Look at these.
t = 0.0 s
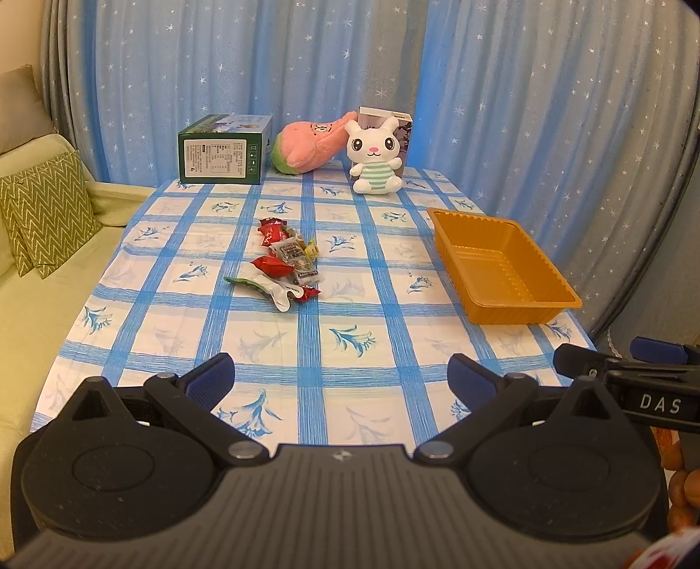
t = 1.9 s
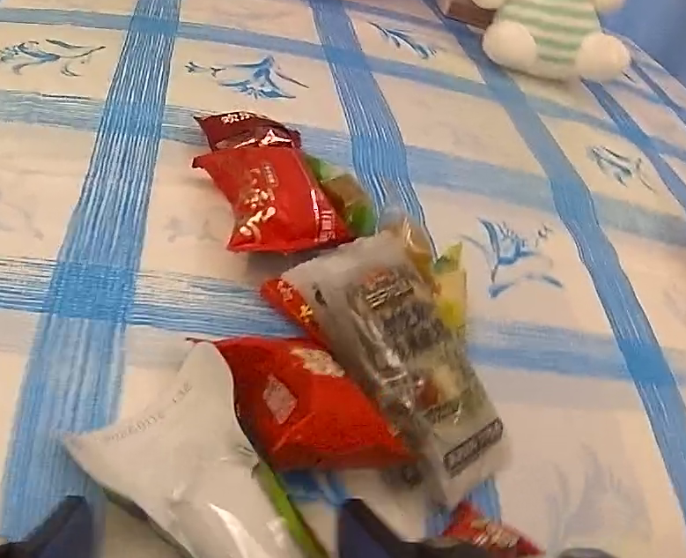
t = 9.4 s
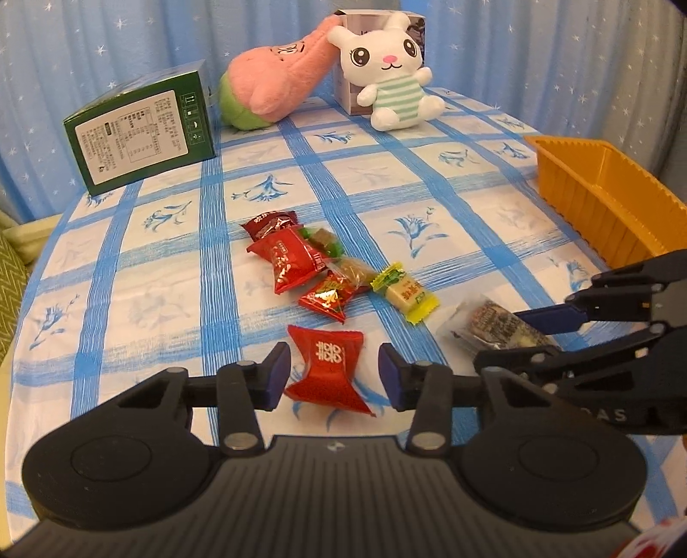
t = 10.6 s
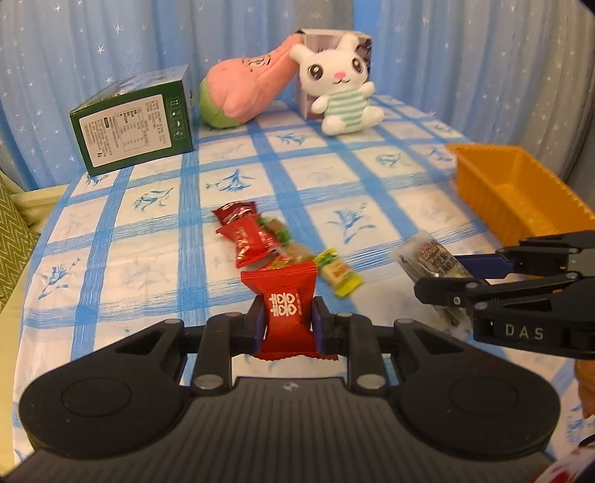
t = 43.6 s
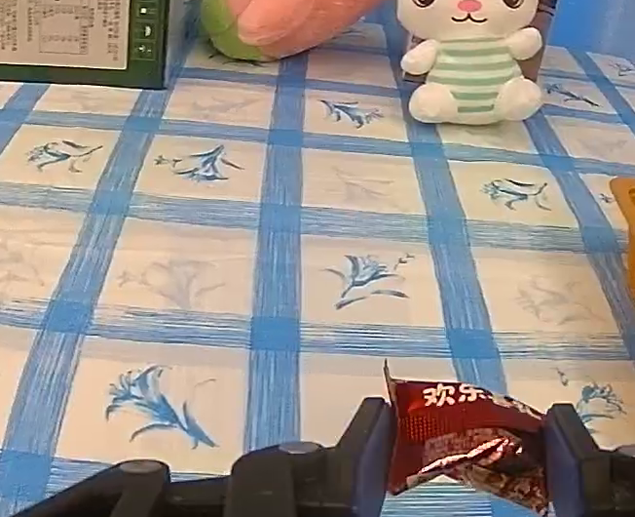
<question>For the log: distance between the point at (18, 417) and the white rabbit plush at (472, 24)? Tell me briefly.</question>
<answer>It's about 18.5 inches.</answer>
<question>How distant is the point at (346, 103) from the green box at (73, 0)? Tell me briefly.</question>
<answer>About 10.6 inches apart.</answer>
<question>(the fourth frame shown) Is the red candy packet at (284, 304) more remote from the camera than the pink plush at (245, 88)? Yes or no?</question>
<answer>no</answer>
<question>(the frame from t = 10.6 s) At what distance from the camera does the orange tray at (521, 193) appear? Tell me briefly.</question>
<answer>It's 14.3 inches away.</answer>
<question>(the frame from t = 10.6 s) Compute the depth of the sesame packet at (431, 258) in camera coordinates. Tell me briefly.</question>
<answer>It's about 7.3 inches away.</answer>
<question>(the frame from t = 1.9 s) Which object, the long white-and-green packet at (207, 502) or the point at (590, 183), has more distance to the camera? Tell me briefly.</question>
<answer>Looks like the point at (590, 183).</answer>
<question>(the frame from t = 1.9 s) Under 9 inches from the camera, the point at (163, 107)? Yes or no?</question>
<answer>no</answer>
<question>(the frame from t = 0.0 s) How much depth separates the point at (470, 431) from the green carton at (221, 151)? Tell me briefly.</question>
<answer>It's 24.4 inches farther away.</answer>
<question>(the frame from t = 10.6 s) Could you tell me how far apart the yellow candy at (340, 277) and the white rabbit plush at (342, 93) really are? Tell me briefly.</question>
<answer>13.4 inches or so.</answer>
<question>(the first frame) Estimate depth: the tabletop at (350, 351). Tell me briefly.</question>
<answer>Roughly 15.7 inches from the viewpoint.</answer>
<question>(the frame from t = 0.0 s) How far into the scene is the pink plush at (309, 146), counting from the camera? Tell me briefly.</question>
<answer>I'd estimate 30.1 inches.</answer>
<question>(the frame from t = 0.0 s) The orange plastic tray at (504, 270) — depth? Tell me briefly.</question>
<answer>Roughly 23.2 inches.</answer>
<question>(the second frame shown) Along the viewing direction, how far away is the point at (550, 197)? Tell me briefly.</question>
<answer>It's 13.9 inches away.</answer>
